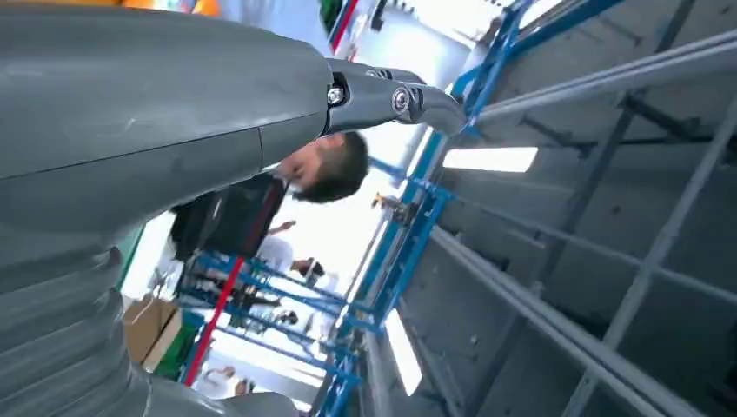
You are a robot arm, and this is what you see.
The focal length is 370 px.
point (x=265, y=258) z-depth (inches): 112
